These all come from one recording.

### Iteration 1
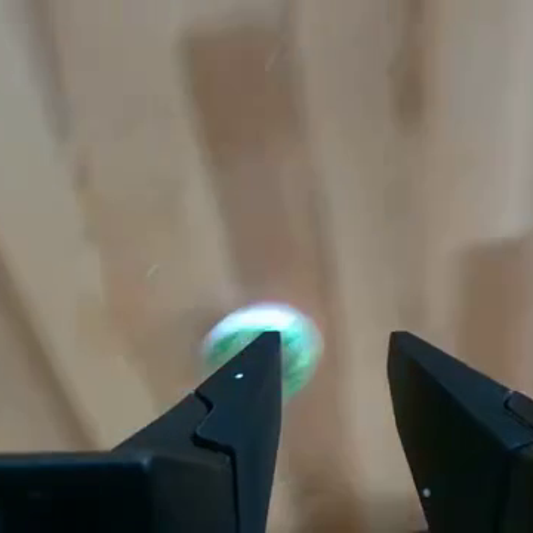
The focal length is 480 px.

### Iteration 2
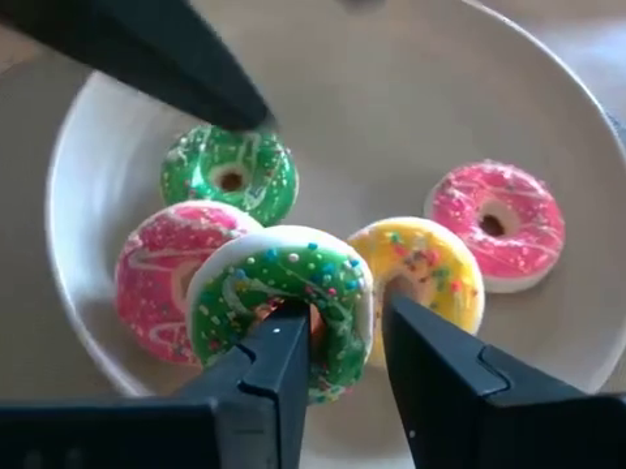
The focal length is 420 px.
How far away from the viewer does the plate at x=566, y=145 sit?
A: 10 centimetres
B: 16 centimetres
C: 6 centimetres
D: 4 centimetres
B
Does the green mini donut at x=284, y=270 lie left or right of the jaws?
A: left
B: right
A
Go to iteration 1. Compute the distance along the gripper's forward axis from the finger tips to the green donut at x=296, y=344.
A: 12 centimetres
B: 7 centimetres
A

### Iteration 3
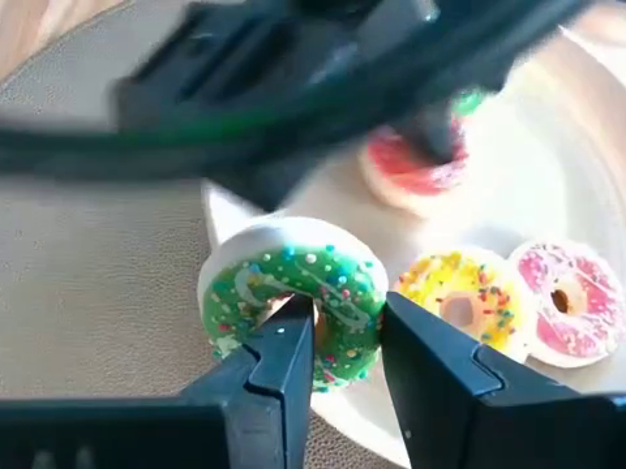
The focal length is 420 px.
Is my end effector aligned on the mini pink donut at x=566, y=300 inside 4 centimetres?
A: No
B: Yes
A
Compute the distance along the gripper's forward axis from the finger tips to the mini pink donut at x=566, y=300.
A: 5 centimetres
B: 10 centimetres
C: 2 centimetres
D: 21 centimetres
A
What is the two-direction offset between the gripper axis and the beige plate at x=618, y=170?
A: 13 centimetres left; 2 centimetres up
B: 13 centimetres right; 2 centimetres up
B
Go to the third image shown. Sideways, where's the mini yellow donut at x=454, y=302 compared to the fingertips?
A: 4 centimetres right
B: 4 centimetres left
A
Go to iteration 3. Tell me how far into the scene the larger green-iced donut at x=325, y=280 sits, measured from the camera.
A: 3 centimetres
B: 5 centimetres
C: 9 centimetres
C
